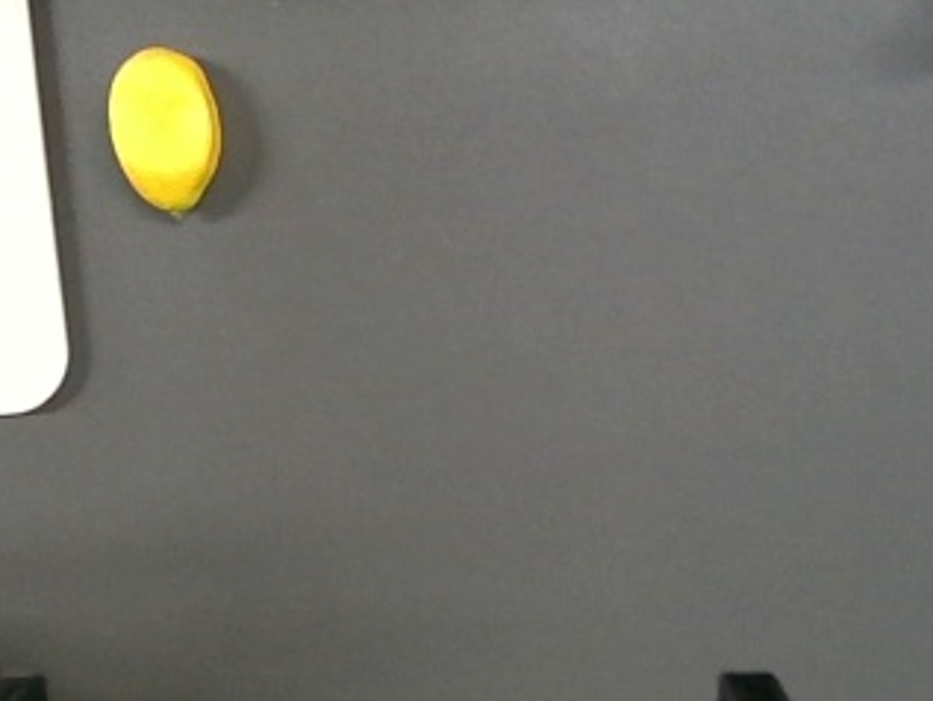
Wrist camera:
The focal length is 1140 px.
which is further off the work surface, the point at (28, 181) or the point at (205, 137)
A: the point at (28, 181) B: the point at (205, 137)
B: the point at (205, 137)
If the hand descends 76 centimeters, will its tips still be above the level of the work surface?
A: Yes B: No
B: No
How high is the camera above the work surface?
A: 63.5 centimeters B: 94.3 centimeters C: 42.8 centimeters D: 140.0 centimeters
A: 63.5 centimeters
